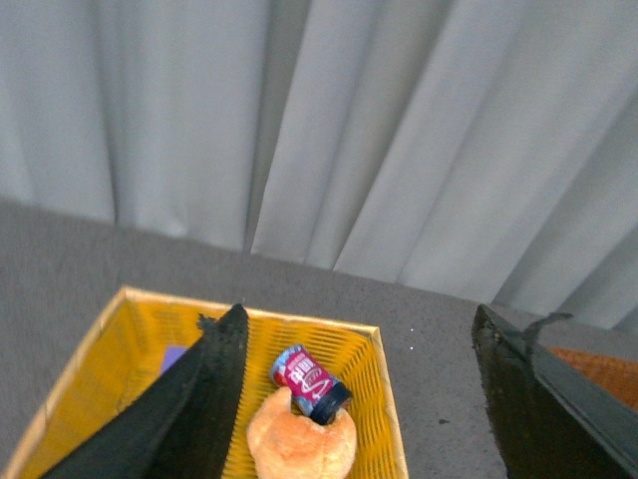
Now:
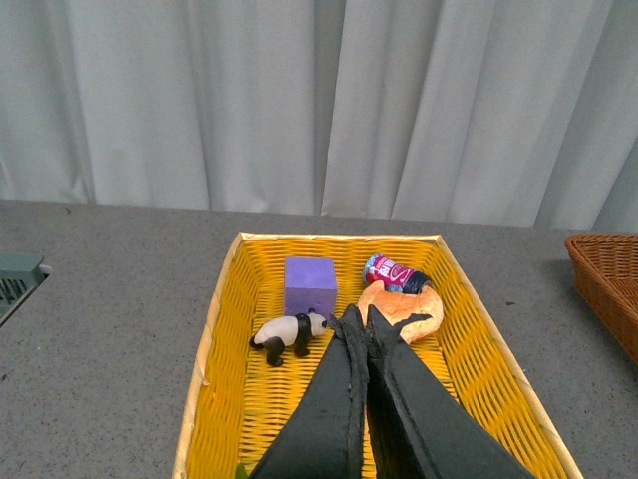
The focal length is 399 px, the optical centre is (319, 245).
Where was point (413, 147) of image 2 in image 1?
[370, 202]
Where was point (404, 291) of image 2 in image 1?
[313, 415]
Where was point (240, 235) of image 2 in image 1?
[123, 291]
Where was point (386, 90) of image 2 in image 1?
[348, 128]
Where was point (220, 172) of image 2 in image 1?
[130, 182]
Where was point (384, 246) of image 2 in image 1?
[307, 331]
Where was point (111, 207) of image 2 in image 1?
out of view
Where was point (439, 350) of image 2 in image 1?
out of view
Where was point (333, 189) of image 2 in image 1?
[268, 228]
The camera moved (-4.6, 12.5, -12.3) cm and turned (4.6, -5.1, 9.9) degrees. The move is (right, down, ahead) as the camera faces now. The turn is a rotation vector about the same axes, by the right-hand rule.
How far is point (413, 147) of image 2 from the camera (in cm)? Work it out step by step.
Match in image 1: (370, 202)
Lens distortion: small
Without the rotation = (370, 202) rotated by (-4.6, 5.1, -9.9) degrees = (400, 222)
Disparity in y = 222 - 147 = 75 px
Pixels from centre = 222 - 245 = -23 px
Depth = (focal length * move down - pixels from centre * move ahead) / disparity = (399 * 12.5 - (-23) * (-12.3)) / 75 = (4987.5 - 282.9) / 75 = 4704.6 / 75 = 62.7 cm
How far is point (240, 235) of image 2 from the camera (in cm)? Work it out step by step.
Match in image 1: (123, 291)
Lens distortion: small
Without the rotation = (123, 291) rotated by (-4.6, 5.1, -9.9) degrees = (176, 351)
Disparity in y = 351 - 235 = 116 px
Pixels from centre = 351 - 245 = 106 px
Depth = (focal length * move down - pixels from centre * move ahead) / disparity = (399 * 12.5 - 106 * (-12.3)) / 116 = (4987.5 - (-1303.8)) / 116 = 6291.3 / 116 = 54.2 cm
